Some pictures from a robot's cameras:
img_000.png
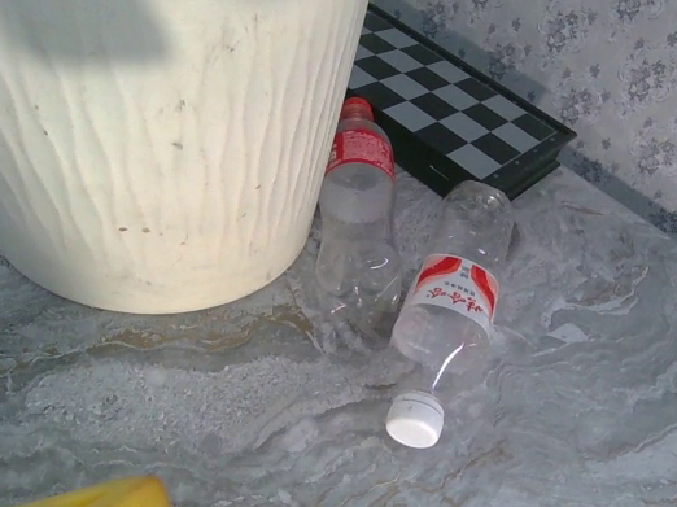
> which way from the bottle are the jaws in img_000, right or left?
left
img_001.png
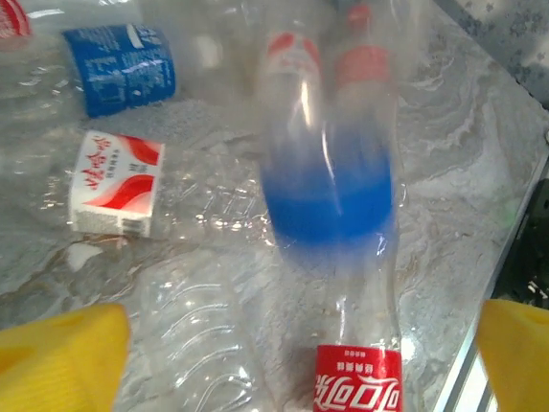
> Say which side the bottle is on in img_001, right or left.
left
